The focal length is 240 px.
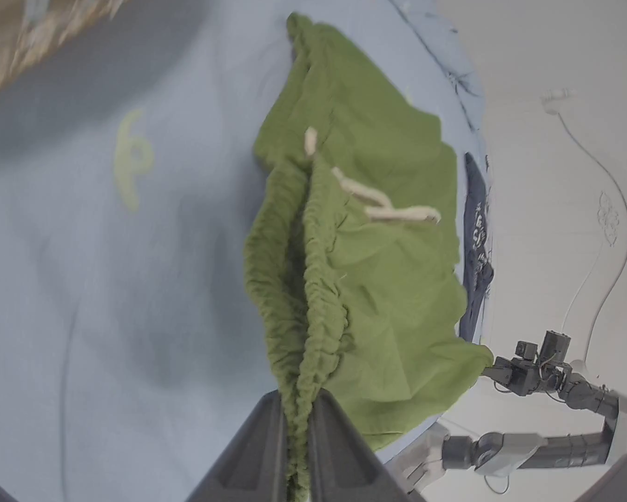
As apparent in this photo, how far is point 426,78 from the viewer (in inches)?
18.47

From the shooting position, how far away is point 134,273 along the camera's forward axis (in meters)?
0.10

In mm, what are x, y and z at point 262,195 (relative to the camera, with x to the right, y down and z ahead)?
(-35, -39, 164)

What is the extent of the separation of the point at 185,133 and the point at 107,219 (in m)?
0.07

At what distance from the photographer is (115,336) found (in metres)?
0.10

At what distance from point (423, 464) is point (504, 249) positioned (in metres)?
0.90

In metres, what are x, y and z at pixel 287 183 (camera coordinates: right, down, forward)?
(-0.015, -0.038, 0.133)

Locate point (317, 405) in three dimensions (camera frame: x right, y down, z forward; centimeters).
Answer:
(0.2, 5.4, 7.4)

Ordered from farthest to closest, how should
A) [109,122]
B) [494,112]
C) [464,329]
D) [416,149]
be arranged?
[494,112], [464,329], [416,149], [109,122]

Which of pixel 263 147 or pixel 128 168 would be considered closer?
pixel 128 168

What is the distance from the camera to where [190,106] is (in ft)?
0.41

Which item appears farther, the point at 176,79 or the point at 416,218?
the point at 416,218

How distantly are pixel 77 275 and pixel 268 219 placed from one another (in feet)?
0.34

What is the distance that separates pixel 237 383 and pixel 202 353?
3.6cm

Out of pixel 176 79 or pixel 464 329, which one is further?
pixel 464 329

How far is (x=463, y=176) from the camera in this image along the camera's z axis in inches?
24.54

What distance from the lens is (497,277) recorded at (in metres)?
0.88

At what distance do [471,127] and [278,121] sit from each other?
989mm

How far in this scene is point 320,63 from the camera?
0.17 m

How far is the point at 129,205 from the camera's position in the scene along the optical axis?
0.342ft

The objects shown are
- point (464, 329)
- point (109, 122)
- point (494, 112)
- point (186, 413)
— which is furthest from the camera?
point (494, 112)

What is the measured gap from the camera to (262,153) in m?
0.15

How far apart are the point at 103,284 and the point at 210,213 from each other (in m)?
0.07
